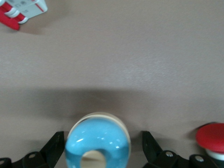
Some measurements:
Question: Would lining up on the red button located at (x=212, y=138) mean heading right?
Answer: Yes

